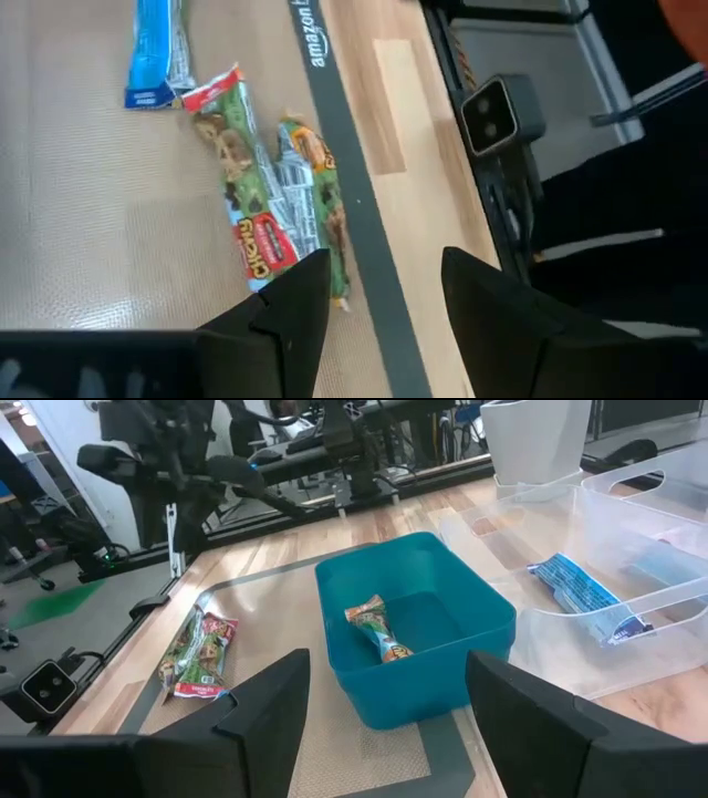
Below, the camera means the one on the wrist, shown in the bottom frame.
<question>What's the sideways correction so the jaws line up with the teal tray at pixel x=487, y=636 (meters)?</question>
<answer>Right by 0.070 meters</answer>
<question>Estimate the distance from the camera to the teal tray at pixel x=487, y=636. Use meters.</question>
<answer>0.218 meters</answer>
